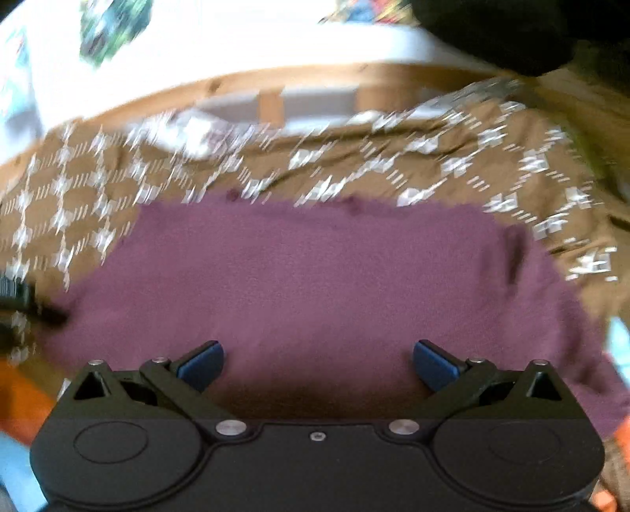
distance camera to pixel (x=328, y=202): 318 millimeters
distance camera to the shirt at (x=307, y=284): 227 millimeters
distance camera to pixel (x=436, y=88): 460 millimeters
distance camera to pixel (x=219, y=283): 236 millimeters
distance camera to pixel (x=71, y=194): 318 millimeters
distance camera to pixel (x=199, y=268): 252 millimeters
